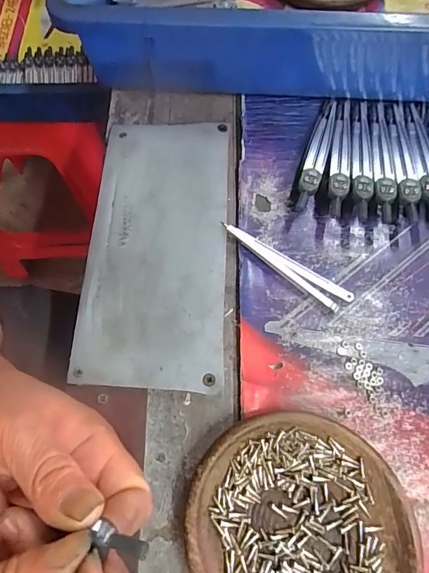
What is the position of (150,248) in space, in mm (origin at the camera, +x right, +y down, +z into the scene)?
(-45, -27, 279)

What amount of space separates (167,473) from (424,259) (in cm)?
21.7

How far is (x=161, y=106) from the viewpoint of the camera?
33.2 cm

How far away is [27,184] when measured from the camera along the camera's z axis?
3.350ft

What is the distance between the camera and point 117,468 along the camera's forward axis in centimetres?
19.9

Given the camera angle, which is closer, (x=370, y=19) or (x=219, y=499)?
(x=219, y=499)

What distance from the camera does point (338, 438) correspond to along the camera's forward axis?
0.764 ft

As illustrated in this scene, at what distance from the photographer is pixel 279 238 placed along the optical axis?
0.949 ft

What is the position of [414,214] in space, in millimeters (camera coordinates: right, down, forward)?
(134, -49, 279)

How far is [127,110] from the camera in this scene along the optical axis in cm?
32.7

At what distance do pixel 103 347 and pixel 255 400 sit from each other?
0.100 m

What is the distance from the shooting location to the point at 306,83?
311mm

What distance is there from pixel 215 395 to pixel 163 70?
9.51 inches

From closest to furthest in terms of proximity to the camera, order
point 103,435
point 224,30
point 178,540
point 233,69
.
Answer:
1. point 103,435
2. point 178,540
3. point 224,30
4. point 233,69

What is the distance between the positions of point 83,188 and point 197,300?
0.466 m

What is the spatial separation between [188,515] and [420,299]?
0.195m

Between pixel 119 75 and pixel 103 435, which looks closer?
pixel 103 435

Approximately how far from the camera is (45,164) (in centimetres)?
101.9

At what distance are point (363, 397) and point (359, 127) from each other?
0.649ft

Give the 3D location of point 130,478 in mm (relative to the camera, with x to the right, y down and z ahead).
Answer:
(-41, 91, 198)

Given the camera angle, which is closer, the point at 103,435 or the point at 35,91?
the point at 103,435

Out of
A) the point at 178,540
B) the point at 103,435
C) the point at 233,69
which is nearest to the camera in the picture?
the point at 103,435

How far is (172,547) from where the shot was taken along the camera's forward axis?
0.751 feet
